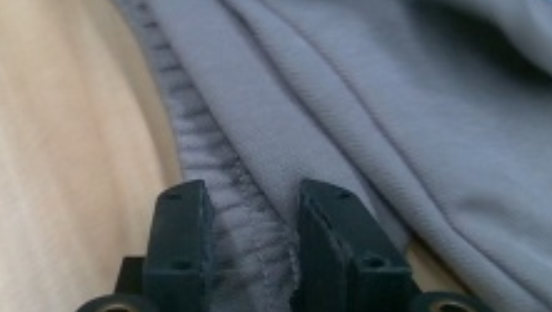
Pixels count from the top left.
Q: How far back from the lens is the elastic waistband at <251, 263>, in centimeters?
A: Roughly 11.1 centimeters
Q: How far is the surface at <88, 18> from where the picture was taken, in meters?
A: Roughly 0.133 meters
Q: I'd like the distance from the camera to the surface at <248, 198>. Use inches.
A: Roughly 4.7 inches
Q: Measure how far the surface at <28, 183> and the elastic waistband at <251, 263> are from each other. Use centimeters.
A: Roughly 5.6 centimeters
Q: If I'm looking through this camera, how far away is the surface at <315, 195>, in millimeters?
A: Roughly 100 millimeters
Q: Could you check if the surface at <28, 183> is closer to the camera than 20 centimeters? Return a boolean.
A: True
